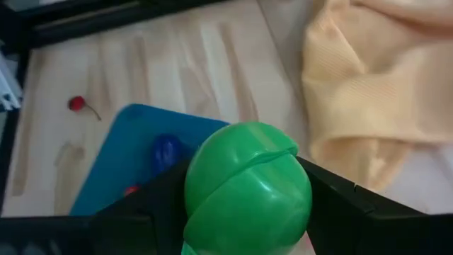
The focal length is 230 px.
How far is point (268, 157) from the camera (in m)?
0.078
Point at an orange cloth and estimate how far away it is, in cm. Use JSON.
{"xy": [378, 74], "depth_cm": 25.3}
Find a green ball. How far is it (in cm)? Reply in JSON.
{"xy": [248, 191], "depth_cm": 7.2}
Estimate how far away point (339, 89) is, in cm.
25.0
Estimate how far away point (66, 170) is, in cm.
27.7
